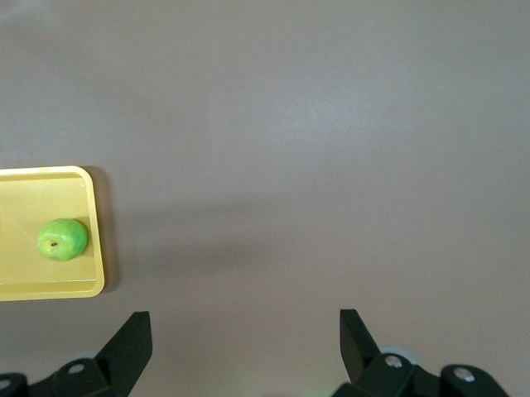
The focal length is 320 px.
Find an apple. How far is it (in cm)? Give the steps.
Location: (63, 237)
Opposite edges: (62, 218), (62, 260)
Apparent span = 260 − 218 = 42 px
Real span ≈ 7.8 cm
Distance = focal length × real span / apparent span = 320 × 7.8 / 42 = 59.4 cm
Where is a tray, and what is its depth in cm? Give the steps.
Location: (37, 196)
Opposite edges: (46, 167), (52, 297)
Apparent span = √((52 − 46)² + (297 − 167)²) = 130 px
Real span ≈ 26.2 cm
Distance = focal length × real span / apparent span = 320 × 26.2 / 130 = 64.5 cm
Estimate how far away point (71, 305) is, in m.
0.672
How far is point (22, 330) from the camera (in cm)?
68.1
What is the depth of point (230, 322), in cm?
67.1
